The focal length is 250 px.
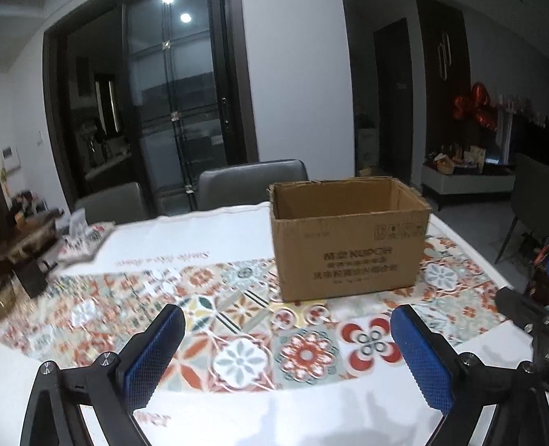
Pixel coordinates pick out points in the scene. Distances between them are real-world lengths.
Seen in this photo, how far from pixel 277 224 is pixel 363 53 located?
3.73m

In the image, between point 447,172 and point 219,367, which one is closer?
point 219,367

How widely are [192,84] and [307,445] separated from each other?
1.68 m

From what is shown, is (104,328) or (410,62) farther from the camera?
(410,62)

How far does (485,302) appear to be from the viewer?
29.8cm

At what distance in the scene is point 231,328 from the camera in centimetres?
35.2

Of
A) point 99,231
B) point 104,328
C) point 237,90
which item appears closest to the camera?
point 104,328

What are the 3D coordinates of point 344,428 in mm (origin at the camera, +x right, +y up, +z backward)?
(73, -222, -195)

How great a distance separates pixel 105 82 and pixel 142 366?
4.15 meters

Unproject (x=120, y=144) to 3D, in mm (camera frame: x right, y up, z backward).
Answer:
(-2163, 1120, -2904)

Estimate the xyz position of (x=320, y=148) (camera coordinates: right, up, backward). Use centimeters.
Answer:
(27.6, 45.1, -145.2)

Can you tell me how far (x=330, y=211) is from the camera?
0.46 metres

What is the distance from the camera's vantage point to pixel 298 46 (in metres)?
1.16

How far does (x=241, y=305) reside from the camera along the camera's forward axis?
0.40 m

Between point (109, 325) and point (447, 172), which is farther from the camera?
point (447, 172)

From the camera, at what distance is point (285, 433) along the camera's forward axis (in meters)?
0.20

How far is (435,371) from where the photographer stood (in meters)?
0.06

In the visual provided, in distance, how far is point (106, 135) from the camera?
2703 millimetres

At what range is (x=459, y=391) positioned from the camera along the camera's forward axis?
4.7cm

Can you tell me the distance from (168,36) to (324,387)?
1.81 m

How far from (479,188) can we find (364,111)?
79.05 inches

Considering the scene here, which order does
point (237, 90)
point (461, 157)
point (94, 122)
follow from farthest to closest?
point (94, 122), point (461, 157), point (237, 90)

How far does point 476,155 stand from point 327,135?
6.146 ft
